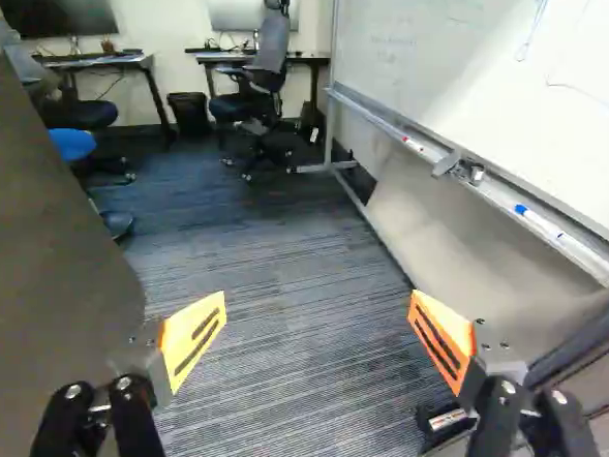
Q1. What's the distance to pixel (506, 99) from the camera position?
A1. 65 cm

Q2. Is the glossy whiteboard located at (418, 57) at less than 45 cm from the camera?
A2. no

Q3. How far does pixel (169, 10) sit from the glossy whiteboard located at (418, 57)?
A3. 257 cm

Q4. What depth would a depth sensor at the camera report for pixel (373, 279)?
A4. 128 cm

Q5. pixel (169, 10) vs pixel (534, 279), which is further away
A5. pixel (169, 10)

